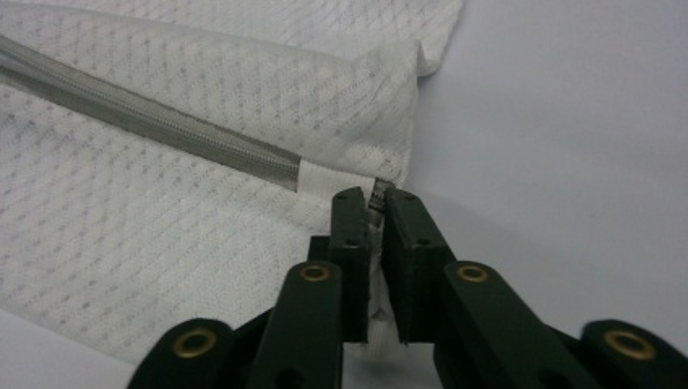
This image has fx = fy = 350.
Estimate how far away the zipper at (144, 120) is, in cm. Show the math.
True size ≈ 1.5 cm
Edge pixels: (140, 134), (153, 99)
Size in pixels = √((153 - 140)² + (134 - 99)²) = 37 px
Distance from the camera = focal length × true size / size in pixels = 350 × 1.5 / 37 = 14.2 cm
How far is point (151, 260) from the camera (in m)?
0.121
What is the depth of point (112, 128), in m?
0.137
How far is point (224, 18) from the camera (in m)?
0.173
